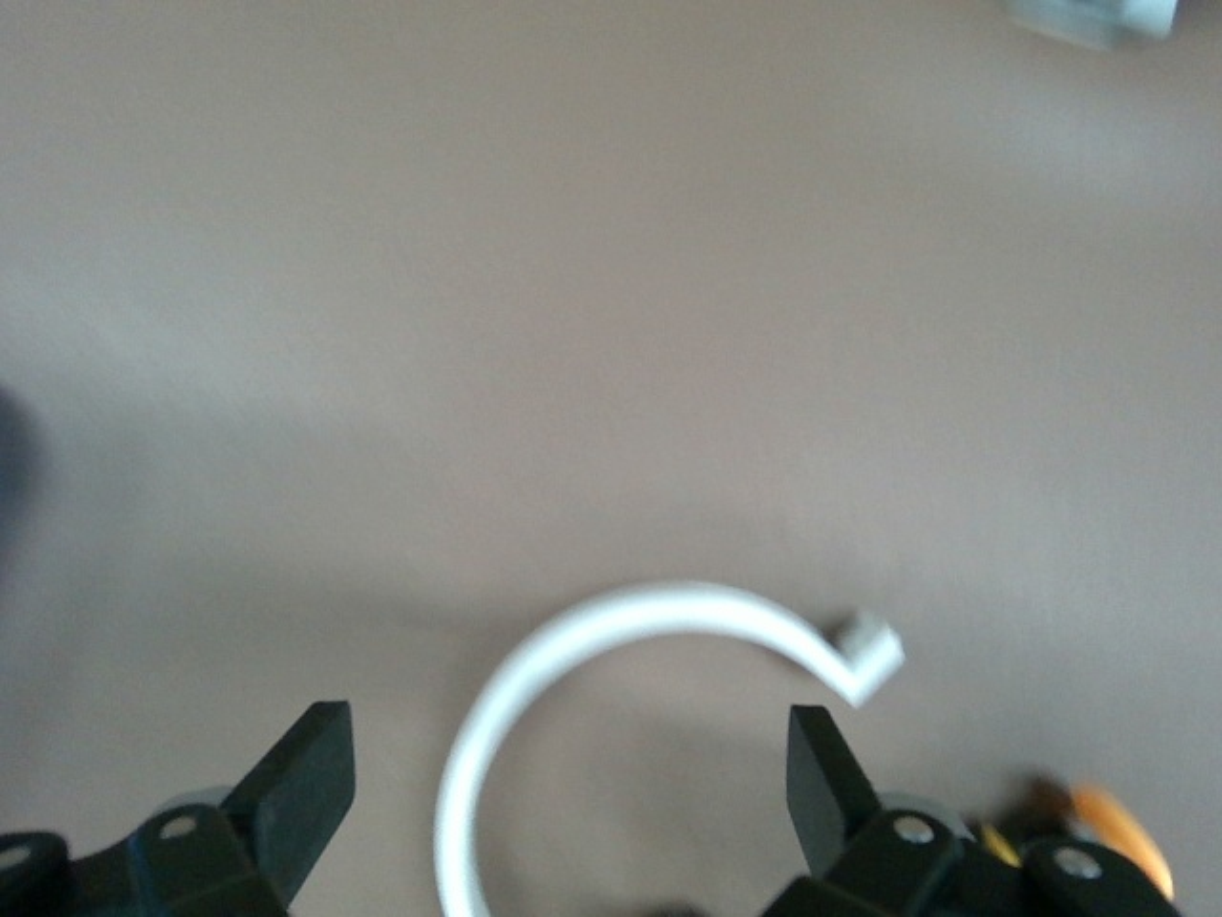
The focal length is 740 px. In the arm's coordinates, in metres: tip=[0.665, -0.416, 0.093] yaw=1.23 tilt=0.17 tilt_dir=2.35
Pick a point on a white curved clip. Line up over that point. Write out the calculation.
White curved clip: at (556, 646)
Spot straight below the gripper: (568, 672)
Offset right in the picture ≈ -0.004 m
Offset up in the picture ≈ 0.009 m
Picture right, in the arm's axes = (cos(yaw), sin(yaw)) = (cos(1.23), sin(1.23)) = (0.334, 0.942)
Picture up, in the arm's axes = (-sin(yaw), cos(yaw)) = (-0.942, 0.334)
Move = offset right × picture right + offset up × picture up = -0.004 × (0.334, 0.942) + 0.009 × (-0.942, 0.334) = (-0.010, -0.001) m
Goal = tip + move = (0.665, -0.416) + (-0.010, -0.001) = (0.655, -0.417) m
Length of the move = √((-0.010)² + (-0.001)²) = 0.010 m
Lined up already (within 0.02 m)? 0.010 < 0.02, so yes
